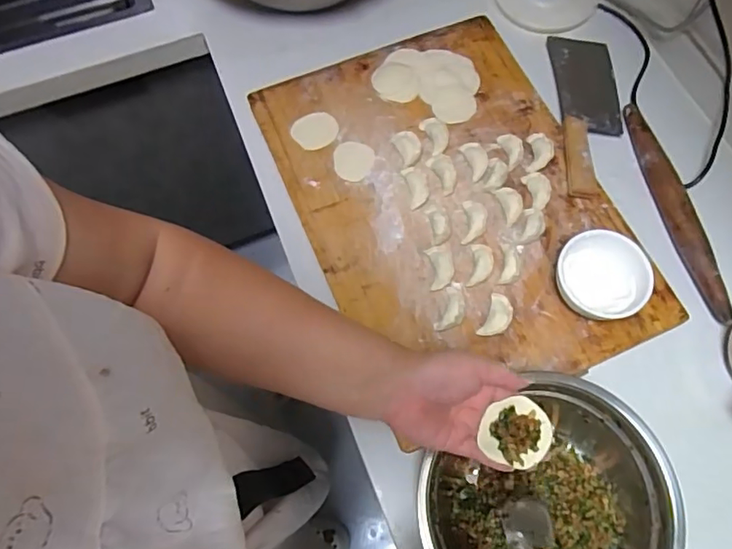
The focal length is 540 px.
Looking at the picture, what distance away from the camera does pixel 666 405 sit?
1.937 ft

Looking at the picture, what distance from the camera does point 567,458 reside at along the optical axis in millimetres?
536

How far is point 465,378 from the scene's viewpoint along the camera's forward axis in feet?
1.318

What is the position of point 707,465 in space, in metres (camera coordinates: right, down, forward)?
(0.362, 0.202, 0.556)

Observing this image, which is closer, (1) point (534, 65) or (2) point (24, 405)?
(2) point (24, 405)

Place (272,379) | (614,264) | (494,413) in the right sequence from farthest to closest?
(614,264) → (494,413) → (272,379)

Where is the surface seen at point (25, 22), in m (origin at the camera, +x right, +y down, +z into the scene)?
(-0.663, -0.492, 1.107)

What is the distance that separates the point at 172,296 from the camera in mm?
363

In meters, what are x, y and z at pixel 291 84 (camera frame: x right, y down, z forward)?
(-0.098, -0.254, 0.734)

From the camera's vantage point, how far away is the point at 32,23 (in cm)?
110.8

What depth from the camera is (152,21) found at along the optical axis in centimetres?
82.2

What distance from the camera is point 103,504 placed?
0.842 feet

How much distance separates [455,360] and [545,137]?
0.384 metres

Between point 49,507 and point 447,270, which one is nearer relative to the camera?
point 49,507

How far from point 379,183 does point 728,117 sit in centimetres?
45.5

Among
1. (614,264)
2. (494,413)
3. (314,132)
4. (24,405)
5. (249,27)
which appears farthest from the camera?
(249,27)

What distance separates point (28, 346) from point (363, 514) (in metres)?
1.177

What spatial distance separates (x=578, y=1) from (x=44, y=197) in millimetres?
768

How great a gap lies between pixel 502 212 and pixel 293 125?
288 millimetres

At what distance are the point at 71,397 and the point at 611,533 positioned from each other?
1.614ft

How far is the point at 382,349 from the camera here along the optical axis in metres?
0.398

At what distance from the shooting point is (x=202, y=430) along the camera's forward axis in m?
0.309

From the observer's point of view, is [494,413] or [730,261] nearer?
[494,413]
